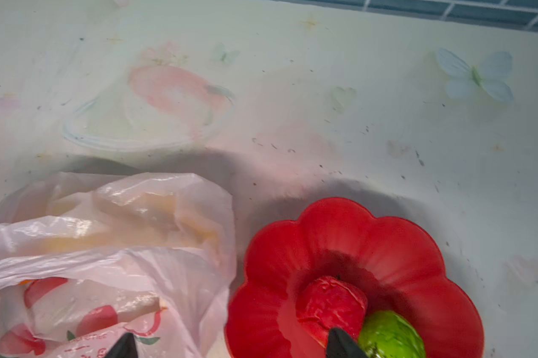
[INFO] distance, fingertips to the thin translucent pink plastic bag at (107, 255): 181 millimetres
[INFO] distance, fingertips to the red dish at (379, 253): 311 millimetres
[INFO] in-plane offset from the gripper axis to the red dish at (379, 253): right 184 millimetres, down 141 millimetres
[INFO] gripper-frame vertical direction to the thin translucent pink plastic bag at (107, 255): down
